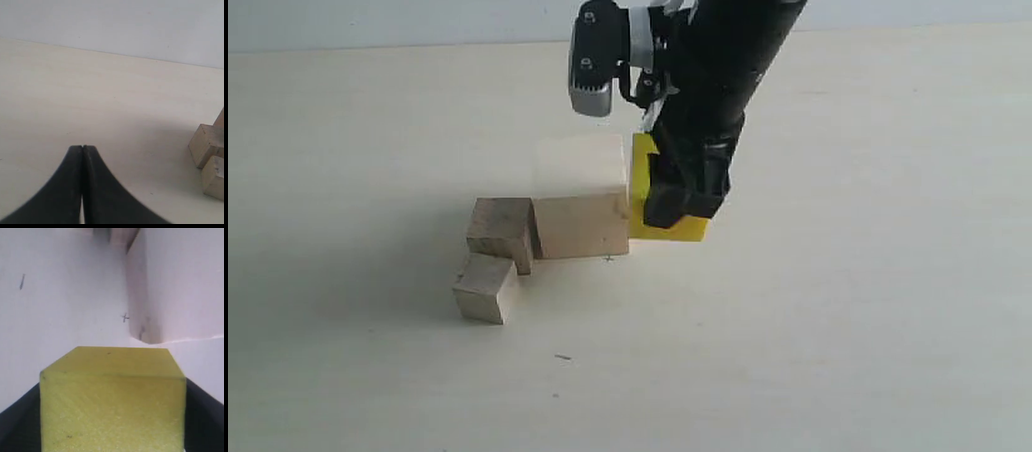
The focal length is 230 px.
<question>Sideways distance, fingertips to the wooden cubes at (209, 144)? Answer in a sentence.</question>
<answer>To be in line with the wooden cubes at (209, 144), the fingertips should slide 7.1 in right.</answer>
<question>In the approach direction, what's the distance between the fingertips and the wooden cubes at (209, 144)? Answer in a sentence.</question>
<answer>The wooden cubes at (209, 144) lies ahead of the gripper tips, along the gripper axis, by 7.4 in.</answer>
